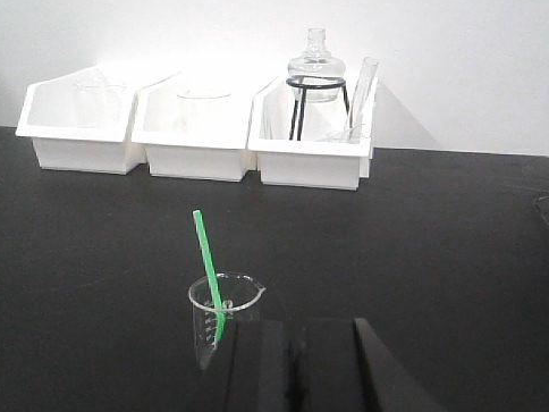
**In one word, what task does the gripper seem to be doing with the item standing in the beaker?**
Grasping

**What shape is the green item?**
Long, thin and straight

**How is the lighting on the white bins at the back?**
It is very bright, so parts of the bins and the wall look washed out.

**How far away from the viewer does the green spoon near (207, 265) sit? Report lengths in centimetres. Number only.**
39.7

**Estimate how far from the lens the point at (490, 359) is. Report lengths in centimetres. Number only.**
40.3

